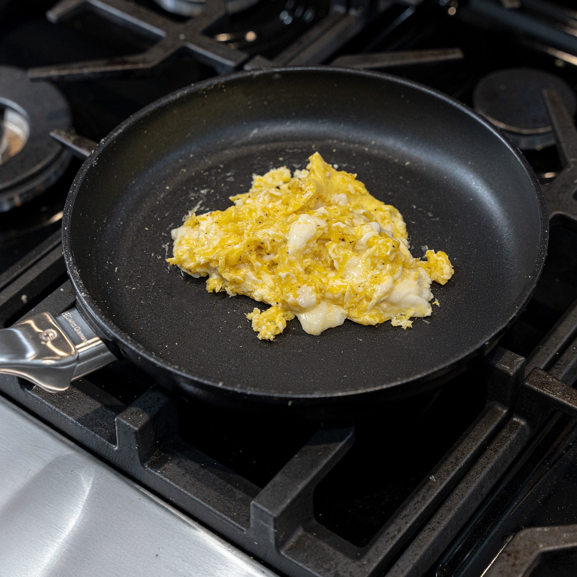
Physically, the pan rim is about 0.249m in length.
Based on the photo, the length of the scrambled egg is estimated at 0.158m.
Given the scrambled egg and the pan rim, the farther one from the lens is the scrambled egg.
